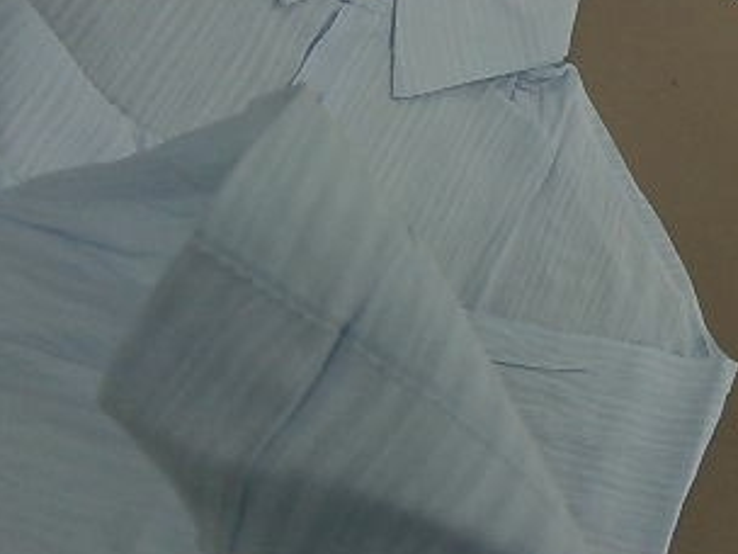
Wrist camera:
How far is the spot at (161,44) from me, looking through this camera?
442 mm, roughly.

The spot at (151,91) vs the spot at (501,552): how much deeper into the scene is the first?
Depth difference is 222 mm.

Along the viewing direction, how far away is the spot at (15,10)?
The depth is 407 mm.

Which has the larger depth value, the spot at (379,164) or the spot at (360,268)?
Probably the spot at (379,164).

Checking: how far is the spot at (612,134) from the spot at (501,552)?
The distance is about 391 mm.

What's the distance from my viewpoint to the spot at (612,134)?
Estimated at 574 mm.

Distance from the spot at (379,164) to the spot at (360,268)?
That's roughly 258 mm.

